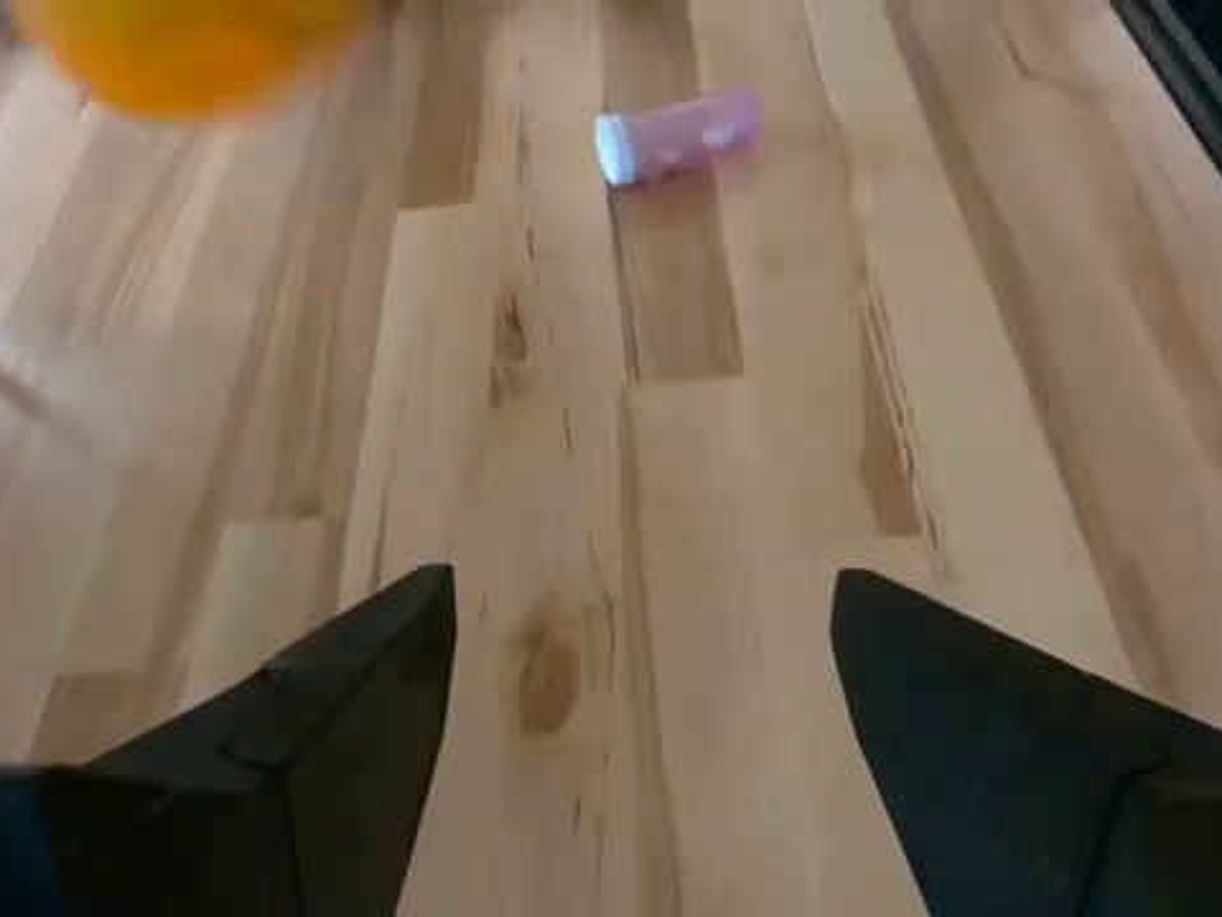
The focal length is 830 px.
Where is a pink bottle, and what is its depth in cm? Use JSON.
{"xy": [663, 141], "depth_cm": 32.3}
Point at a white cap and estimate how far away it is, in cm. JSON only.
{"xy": [617, 161], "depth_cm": 32.0}
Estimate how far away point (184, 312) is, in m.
0.33
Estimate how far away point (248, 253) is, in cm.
34.1
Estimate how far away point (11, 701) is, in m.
0.25
